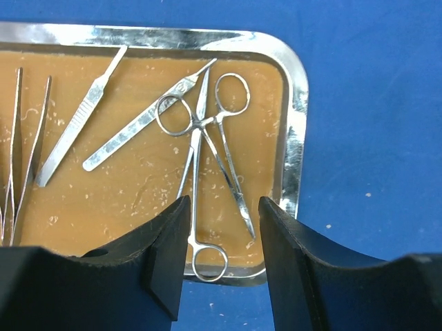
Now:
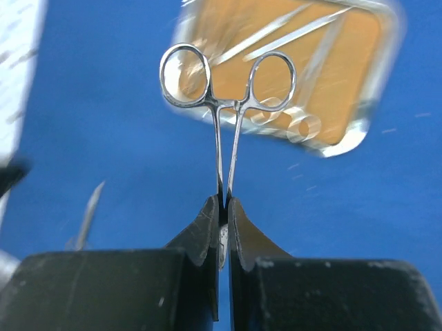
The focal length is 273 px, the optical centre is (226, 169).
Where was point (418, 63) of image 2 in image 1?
[352, 122]
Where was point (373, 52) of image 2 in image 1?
[282, 118]
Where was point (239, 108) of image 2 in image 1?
moved
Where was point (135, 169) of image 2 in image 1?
out of view
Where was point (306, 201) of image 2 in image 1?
out of view
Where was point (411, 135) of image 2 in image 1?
[364, 224]
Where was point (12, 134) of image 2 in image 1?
out of view
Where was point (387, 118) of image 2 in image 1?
[326, 209]
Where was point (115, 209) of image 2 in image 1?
out of view
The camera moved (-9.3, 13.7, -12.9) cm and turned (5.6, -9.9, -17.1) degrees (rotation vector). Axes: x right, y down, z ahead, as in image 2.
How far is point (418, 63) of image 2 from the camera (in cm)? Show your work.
In image 1: (352, 122)
Lens distortion: small
With the camera's turn undone = (352, 122) rotated by (-5.6, 9.9, 17.1) degrees = (419, 196)
Shift in y = 196 - 63 = 133 px
Pixels from centre = 196 - 169 = 27 px
Depth = (focal length * move down - pixels from centre * move ahead) / shift = (273 * 13.7 - 27 * (-12.9)) / 133 = (3740.1 - (-348.3)) / 133 = 4088.4 / 133 = 30.7 cm
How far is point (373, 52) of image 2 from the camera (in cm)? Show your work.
In image 1: (282, 118)
Lens distortion: small
With the camera's turn undone = (282, 118) rotated by (-5.6, 9.9, 17.1) degrees = (341, 169)
Shift in y = 169 - 52 = 117 px
Pixels from centre = 169 - 169 = 0 px
Depth = (focal length * move down - pixels from centre * move ahead) / shift = (273 * 13.7 - 0 * (-12.9)) / 117 = (3740.1 - 0) / 117 = 3740.1 / 117 = 32.0 cm
